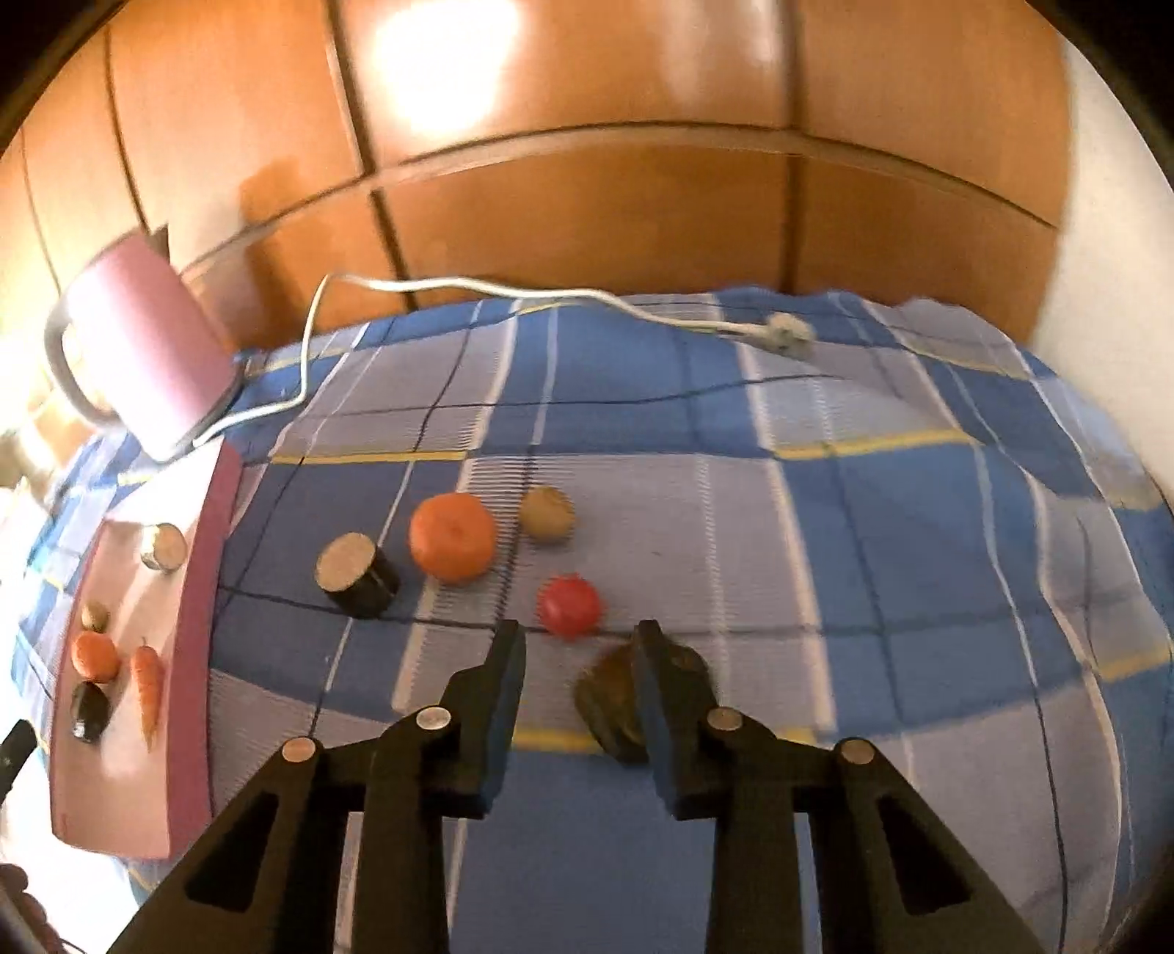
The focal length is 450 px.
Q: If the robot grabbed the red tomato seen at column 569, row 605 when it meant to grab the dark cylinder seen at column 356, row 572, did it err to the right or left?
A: Right
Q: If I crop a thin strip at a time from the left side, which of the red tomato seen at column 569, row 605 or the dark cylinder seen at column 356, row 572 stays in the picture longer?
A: The red tomato
